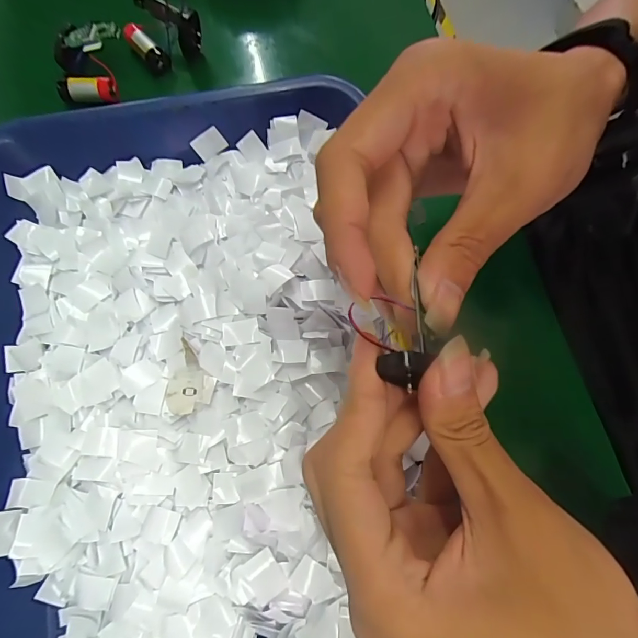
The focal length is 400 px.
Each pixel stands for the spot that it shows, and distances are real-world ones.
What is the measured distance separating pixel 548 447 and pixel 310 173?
0.229 meters

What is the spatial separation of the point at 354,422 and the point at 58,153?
0.259 meters

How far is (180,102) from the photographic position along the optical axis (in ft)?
0.817

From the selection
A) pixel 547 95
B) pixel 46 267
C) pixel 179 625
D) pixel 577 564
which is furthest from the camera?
pixel 46 267

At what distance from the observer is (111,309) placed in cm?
23.4

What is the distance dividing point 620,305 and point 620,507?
0.163m

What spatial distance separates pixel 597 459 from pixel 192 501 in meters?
0.225

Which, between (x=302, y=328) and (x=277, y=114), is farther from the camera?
(x=277, y=114)

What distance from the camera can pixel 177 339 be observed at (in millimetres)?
226

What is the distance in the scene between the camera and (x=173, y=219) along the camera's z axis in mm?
249

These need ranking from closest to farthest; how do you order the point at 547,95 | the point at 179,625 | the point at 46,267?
the point at 547,95
the point at 179,625
the point at 46,267

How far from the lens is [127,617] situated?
0.612ft

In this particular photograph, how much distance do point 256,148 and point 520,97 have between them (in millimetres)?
178

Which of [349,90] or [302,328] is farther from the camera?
[349,90]

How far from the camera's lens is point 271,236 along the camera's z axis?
23.7 cm

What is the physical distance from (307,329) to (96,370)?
120mm

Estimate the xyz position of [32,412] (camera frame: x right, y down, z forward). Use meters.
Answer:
(-0.155, 0.051, 0.216)

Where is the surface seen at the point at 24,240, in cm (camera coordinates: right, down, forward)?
(-18.0, -4.8, 24.3)

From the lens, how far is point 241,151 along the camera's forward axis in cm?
26.7

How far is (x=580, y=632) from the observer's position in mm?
105

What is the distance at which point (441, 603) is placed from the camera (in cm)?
10.7

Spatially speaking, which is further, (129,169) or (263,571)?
(129,169)

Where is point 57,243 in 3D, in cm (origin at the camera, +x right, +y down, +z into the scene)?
(-16.0, -4.6, 24.5)
